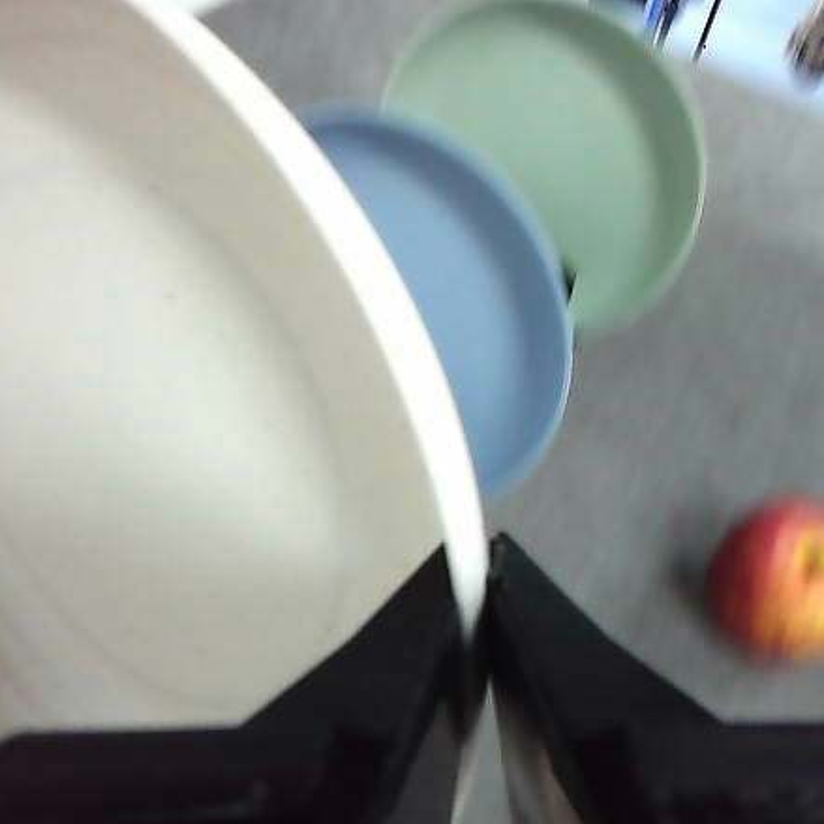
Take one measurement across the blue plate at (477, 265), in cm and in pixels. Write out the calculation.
Physical span ≈ 15.3 cm
Edges: (395, 117), (549, 436)
Span in the image = √((549 - 395)² + (436 - 117)²) = 354 px
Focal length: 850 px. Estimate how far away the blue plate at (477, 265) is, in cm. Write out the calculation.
Distance from the camera = focal length · physical span / span in the image = 850 · 15.3 / 354 = 36.7 cm
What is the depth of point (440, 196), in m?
0.379
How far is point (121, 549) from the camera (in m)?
0.174
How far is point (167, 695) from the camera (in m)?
0.177
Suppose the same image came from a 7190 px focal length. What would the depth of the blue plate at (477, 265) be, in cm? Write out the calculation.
Distance from the camera = focal length · physical span / span in the image = 7190 · 15.3 / 354 = 310.8 cm
